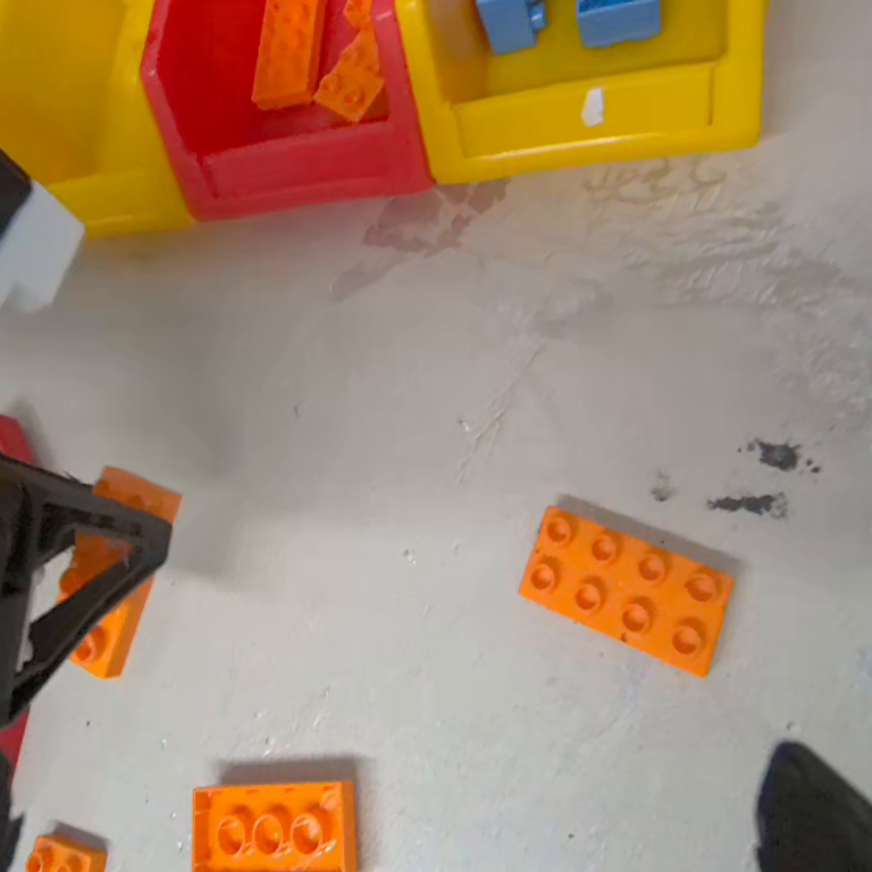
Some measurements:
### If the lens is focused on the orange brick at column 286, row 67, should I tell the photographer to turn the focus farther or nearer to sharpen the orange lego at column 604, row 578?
Nearer.

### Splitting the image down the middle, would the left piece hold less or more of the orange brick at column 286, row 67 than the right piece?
More.

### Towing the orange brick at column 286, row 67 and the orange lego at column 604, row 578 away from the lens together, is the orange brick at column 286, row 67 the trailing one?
No.

